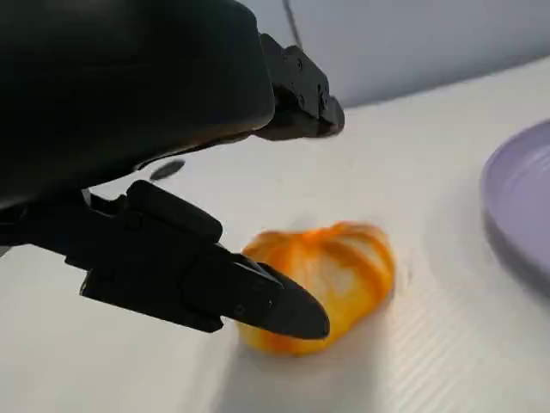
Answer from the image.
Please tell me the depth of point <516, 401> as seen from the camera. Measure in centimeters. About 14.5 cm
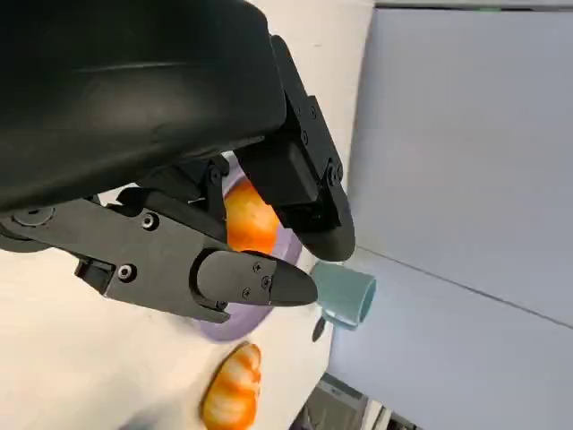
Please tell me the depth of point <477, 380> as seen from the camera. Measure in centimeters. About 64.2 cm
